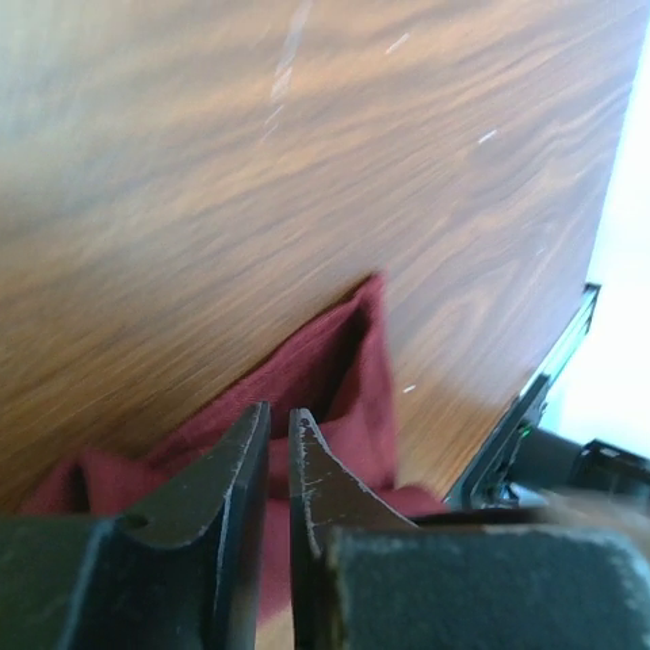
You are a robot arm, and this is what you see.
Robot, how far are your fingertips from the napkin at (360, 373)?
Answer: 0.087 meters
